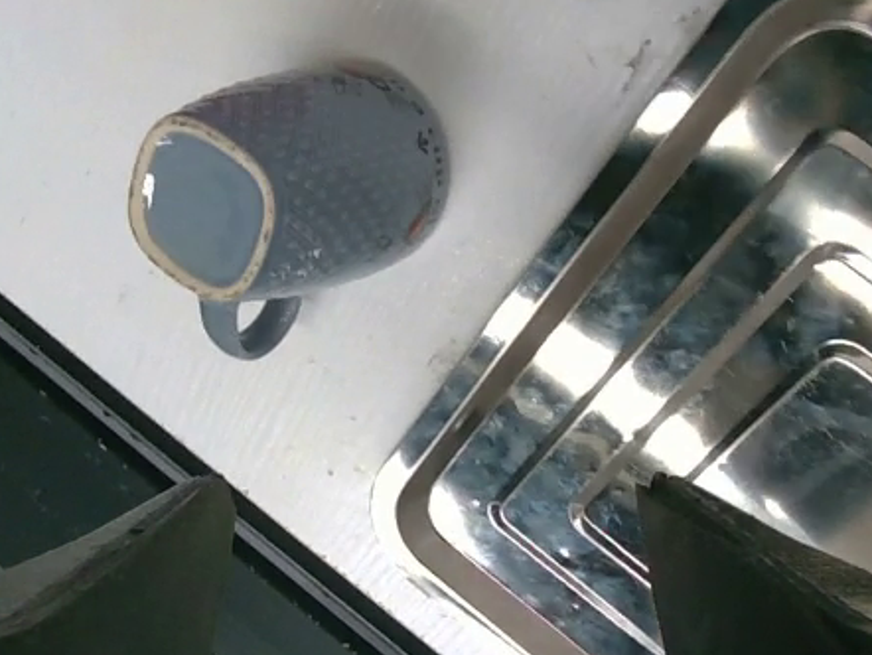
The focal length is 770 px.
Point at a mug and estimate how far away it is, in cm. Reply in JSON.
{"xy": [285, 186], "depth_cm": 18.7}
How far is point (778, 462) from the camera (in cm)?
25.0
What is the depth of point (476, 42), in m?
0.236
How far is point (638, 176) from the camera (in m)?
0.231
